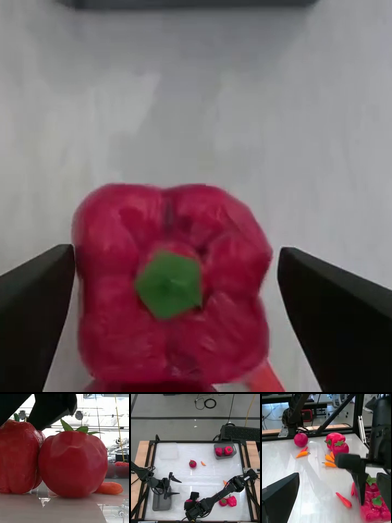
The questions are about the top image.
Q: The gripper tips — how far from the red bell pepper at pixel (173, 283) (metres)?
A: 0.021
